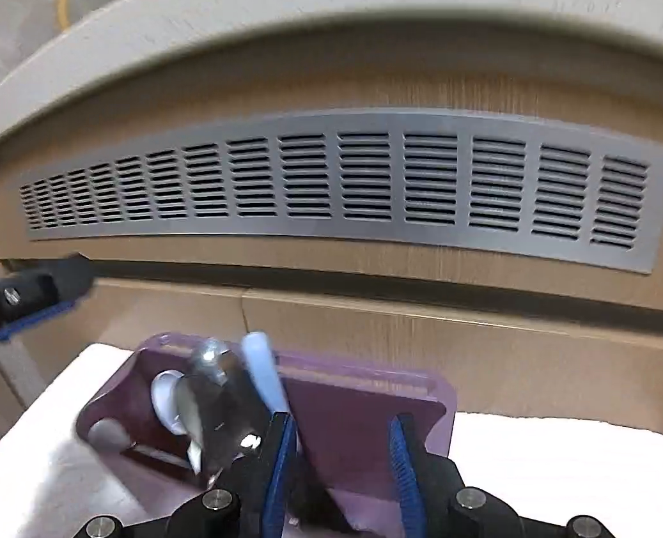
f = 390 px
Q: Guess how far the spot at pixel (256, 402) is from the lens. I need it in inches.
A: 7.2 inches
Q: What's the 3D distance the spot at pixel (646, 413) to the spot at pixel (256, 402) in inches?
A: 11.3 inches
Q: How far into the scene is the spot at pixel (623, 333), counting from the camera in inches?
A: 8.3 inches
Q: Find the distance between the spot at pixel (36, 303) and the camera. I need it in inches.
A: 4.6 inches
Q: Please tell me the depth of the spot at pixel (225, 264) as seen from the camera. I need it in inches.
A: 11.2 inches
Q: Can you tell if the spot at pixel (411, 157) is more than 20 inches away from the camera?
A: No
